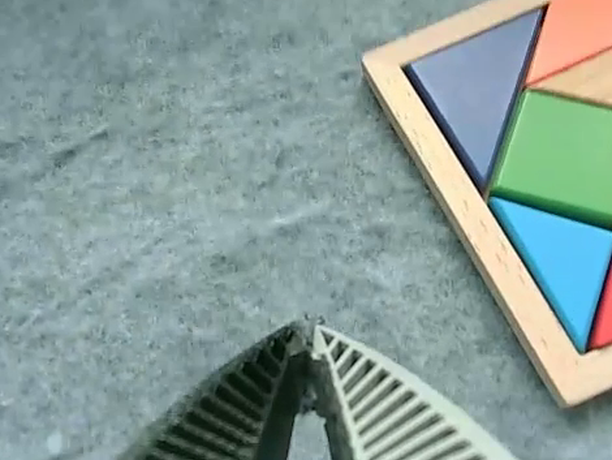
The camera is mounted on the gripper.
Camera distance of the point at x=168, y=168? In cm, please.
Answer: 19.3cm, roughly.
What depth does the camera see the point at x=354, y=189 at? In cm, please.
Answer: It's roughly 17.9cm from the lens.
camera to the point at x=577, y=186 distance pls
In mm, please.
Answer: It's about 157mm away.
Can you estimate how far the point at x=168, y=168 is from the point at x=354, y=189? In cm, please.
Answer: That's roughly 6.1cm.
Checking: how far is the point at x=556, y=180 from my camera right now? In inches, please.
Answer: 6.3in or so.
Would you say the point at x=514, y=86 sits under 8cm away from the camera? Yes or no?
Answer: no
